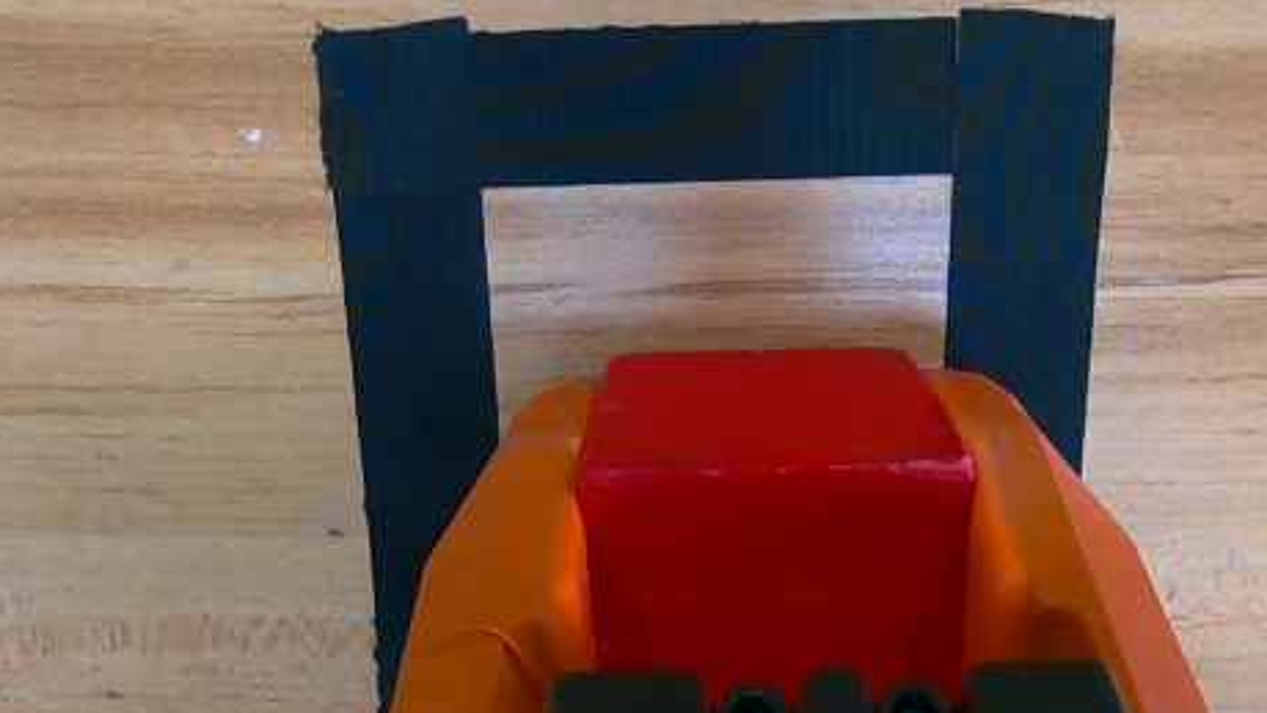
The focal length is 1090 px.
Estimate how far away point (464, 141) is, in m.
0.143
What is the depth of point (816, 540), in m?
0.112
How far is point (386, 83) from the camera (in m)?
0.141
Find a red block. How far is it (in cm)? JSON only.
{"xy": [772, 499], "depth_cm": 11.0}
